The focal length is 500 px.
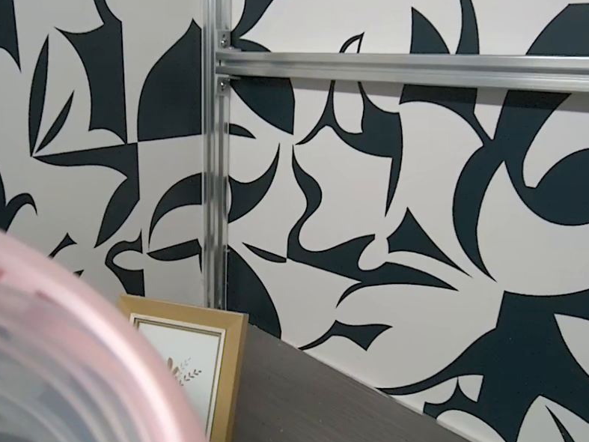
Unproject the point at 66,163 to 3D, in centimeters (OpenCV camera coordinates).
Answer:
(-31.1, -7.0, 66.9)

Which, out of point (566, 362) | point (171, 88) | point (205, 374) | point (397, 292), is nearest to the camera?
point (205, 374)

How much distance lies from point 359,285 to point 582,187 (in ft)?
0.990

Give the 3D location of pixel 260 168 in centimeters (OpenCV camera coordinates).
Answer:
(-5.9, -7.4, 81.6)

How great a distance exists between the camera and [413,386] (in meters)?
0.696

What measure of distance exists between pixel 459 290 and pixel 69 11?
584mm

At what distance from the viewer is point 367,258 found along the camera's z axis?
2.359ft

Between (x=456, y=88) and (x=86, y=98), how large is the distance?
46.9 cm

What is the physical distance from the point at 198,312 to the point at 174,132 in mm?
372

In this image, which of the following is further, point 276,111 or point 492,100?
point 276,111

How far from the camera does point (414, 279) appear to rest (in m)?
0.676

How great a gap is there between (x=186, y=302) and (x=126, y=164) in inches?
10.44

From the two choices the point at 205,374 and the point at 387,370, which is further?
the point at 387,370

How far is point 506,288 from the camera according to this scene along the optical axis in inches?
23.76

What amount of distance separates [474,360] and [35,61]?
0.644m

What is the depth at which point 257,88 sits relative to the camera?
2.599ft

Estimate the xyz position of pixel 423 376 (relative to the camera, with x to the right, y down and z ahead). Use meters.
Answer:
(0.173, 0.200, 0.684)

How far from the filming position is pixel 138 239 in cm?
78.2

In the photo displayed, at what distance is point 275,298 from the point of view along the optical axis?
844 mm

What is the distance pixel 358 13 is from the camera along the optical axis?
65.0cm

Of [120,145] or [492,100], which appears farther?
[120,145]

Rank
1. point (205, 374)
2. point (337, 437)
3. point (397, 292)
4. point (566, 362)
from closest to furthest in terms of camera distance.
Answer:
point (205, 374), point (566, 362), point (337, 437), point (397, 292)

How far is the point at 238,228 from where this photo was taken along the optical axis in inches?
34.33
